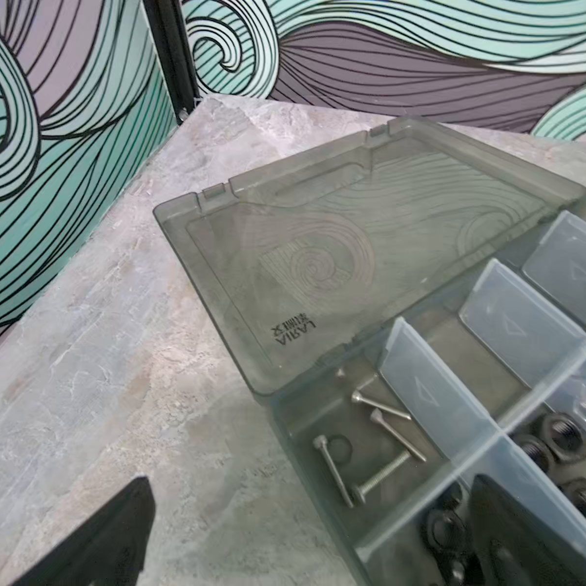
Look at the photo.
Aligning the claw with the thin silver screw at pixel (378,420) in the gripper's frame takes 3.6 cm right and 5.1 cm down.
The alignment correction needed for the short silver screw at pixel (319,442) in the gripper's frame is 0.3 cm right and 5.4 cm down.
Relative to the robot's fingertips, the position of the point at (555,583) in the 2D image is lower.
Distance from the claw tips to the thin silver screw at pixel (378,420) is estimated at 9.4 cm.
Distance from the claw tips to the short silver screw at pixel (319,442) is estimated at 8.0 cm.
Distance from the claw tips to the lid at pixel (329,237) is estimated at 19.5 cm.
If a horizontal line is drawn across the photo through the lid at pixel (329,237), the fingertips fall below it.
